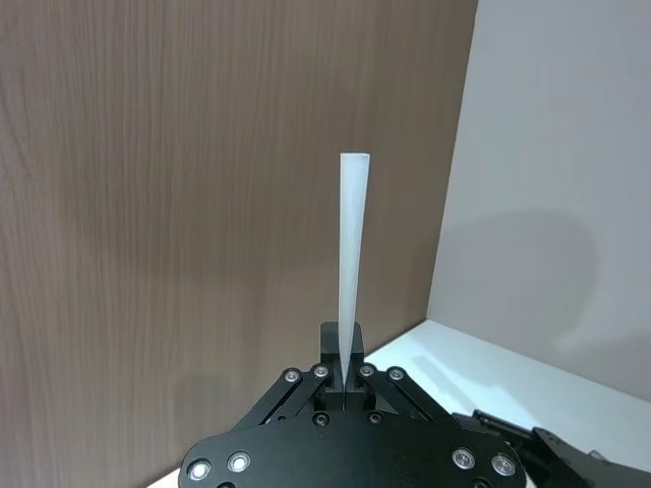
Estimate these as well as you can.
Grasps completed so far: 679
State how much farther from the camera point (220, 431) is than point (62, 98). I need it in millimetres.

206

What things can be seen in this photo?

Black gripper, thin white strip or tube, wood-grain panel, pale wall, white surface

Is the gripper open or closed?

The gripper is closed on something thin.

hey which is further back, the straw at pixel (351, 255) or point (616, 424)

point (616, 424)

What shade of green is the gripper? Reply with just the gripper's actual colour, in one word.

Black

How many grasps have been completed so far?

679 grasps

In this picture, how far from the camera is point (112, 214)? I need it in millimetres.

295

